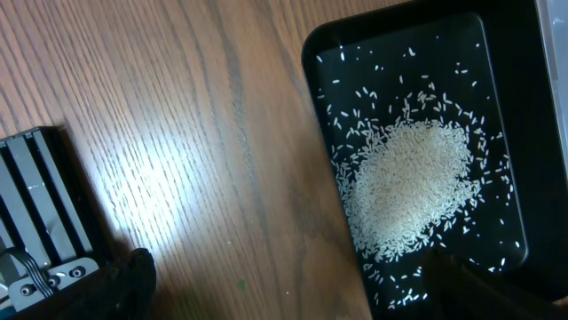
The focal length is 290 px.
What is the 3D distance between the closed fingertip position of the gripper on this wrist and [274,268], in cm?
17.6

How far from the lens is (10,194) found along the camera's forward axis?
0.712 feet

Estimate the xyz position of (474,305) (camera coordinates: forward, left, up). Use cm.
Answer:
(6.5, -4.3, -3.3)

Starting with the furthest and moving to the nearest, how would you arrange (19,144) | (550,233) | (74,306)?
1. (550,233)
2. (19,144)
3. (74,306)

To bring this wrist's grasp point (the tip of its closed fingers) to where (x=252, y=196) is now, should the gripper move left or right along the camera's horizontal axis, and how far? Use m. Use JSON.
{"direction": "left", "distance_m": 0.028}

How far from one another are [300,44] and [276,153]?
0.094 m

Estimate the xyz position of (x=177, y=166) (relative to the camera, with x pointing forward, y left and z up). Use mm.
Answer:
(244, 91, -6)

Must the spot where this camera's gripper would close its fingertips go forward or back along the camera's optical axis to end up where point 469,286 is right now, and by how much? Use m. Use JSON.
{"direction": "back", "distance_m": 0.028}

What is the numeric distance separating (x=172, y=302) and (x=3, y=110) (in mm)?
210

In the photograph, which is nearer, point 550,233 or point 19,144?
point 19,144

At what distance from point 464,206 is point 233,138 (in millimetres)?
221

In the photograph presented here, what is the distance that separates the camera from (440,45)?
9.91 inches

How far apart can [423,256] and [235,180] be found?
0.615ft

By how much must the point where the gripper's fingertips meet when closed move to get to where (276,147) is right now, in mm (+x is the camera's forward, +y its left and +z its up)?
(154, 7, 45)

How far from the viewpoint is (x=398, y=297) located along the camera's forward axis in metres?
0.269

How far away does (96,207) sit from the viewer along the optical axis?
0.791 ft

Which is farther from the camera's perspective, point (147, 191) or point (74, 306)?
point (147, 191)

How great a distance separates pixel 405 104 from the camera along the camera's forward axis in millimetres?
253

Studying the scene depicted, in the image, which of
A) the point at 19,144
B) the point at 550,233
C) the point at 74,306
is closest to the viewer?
the point at 74,306

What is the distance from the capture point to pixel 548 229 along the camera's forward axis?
255mm

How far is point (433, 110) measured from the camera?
256 mm

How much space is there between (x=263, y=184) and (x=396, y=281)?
15.4 centimetres

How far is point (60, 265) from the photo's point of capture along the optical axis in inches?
8.64

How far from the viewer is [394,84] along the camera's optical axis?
0.821ft

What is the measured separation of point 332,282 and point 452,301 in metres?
0.204

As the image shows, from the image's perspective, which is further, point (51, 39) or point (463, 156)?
point (463, 156)

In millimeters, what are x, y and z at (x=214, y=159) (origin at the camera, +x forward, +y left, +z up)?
(246, 61, 0)
